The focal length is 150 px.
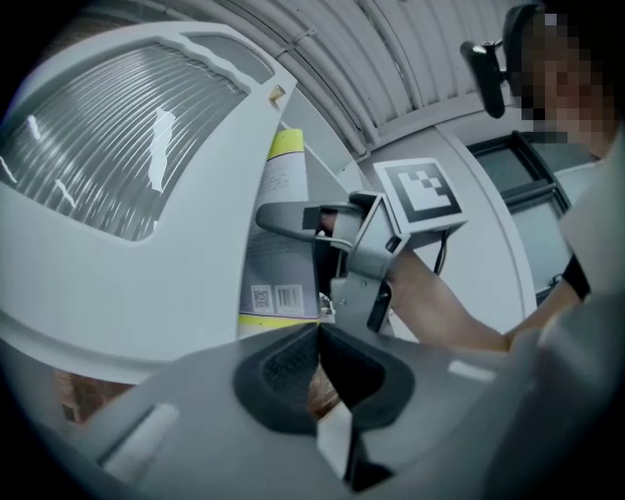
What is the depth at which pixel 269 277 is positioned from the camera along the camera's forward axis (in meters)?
0.164

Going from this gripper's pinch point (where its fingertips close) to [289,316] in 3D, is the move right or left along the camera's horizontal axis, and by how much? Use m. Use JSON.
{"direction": "left", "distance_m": 0.038}

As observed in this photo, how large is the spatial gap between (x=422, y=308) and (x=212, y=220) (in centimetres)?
18.1

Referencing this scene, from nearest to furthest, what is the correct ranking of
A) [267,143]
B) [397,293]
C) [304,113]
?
[397,293] → [267,143] → [304,113]

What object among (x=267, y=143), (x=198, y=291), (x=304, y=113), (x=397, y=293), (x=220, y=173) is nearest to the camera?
(x=198, y=291)

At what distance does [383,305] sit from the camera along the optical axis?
0.373ft

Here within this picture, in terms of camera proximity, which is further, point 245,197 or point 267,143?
point 267,143

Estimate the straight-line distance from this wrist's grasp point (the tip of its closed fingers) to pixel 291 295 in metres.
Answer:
0.058

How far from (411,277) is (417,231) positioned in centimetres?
5.1

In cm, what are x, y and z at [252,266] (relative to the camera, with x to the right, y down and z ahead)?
(-7.9, 2.0, 17.2)

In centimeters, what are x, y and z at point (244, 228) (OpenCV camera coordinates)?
(-5.3, -1.6, 10.2)

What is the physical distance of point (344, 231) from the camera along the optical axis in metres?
0.122

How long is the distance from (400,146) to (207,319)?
5.693 ft

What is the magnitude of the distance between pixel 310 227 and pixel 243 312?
14.3 cm

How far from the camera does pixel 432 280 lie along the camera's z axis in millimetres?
112

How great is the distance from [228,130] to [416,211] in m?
0.175

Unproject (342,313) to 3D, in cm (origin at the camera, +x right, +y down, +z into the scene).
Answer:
(1.9, 4.9, 10.5)

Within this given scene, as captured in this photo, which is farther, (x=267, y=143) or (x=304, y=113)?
(x=304, y=113)

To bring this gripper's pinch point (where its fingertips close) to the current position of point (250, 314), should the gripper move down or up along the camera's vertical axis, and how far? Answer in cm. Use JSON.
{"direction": "down", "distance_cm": 2.9}

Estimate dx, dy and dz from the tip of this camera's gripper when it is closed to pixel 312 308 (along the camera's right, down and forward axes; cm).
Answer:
(-1.2, 0.8, 3.9)

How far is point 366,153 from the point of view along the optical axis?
3.800 ft

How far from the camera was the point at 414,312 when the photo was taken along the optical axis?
116 millimetres

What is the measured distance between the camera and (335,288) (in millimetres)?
121

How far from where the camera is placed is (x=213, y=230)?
0.083 meters

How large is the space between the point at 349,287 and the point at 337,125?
1302 millimetres

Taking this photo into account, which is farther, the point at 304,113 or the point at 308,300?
the point at 304,113

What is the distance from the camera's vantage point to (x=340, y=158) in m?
0.590
